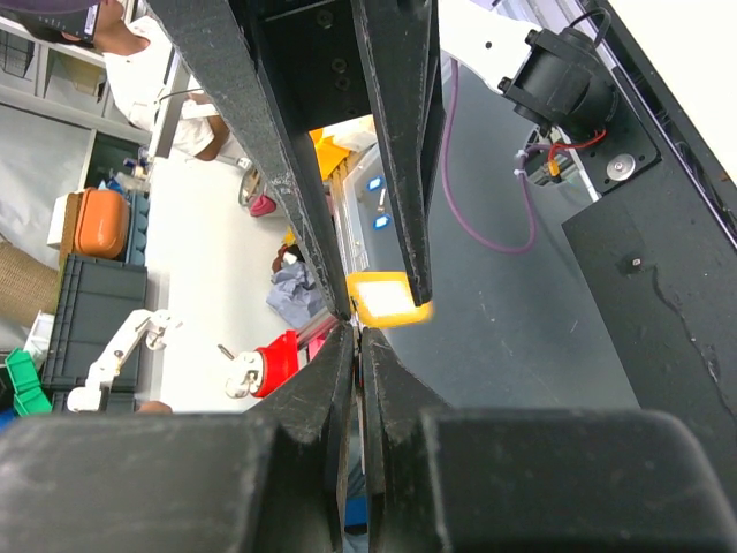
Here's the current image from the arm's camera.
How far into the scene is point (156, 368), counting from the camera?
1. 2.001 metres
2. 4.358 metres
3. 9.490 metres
1
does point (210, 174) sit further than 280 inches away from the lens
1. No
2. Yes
1
